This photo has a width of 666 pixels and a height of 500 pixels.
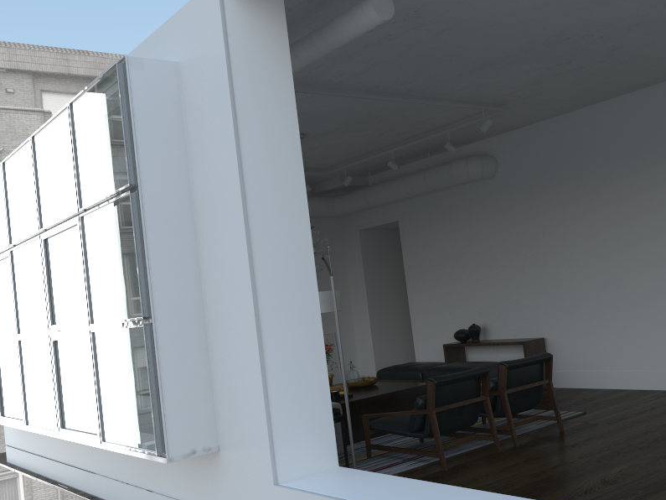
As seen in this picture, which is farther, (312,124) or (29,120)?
(29,120)

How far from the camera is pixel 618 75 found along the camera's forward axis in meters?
7.33

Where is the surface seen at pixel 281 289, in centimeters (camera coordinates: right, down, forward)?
(-24, 18, 341)

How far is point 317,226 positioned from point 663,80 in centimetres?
572

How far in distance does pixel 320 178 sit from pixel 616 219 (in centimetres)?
451

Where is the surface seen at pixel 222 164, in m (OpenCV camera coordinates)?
(-0.63, -0.48, 4.20)

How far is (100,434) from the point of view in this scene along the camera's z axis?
4.90 metres

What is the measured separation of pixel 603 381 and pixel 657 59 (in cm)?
365

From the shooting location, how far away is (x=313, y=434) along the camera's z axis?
3.42 metres

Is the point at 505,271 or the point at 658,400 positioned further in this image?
the point at 505,271

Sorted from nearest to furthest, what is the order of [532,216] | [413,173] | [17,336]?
[17,336] → [532,216] → [413,173]

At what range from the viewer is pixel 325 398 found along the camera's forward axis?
3484mm

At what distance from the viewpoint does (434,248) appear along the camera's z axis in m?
10.6

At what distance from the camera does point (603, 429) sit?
6.36 meters

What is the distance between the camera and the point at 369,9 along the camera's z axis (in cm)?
393

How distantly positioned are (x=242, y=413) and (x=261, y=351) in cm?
99

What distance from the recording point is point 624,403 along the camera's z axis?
749 centimetres

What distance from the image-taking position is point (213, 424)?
439 centimetres

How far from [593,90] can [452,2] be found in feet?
11.4

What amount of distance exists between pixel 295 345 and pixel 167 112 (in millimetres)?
1838

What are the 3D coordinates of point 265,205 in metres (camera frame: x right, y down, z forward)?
(-0.31, -0.21, 3.42)

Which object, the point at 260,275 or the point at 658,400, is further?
the point at 658,400

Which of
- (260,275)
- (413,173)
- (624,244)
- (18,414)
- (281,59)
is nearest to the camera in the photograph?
(260,275)
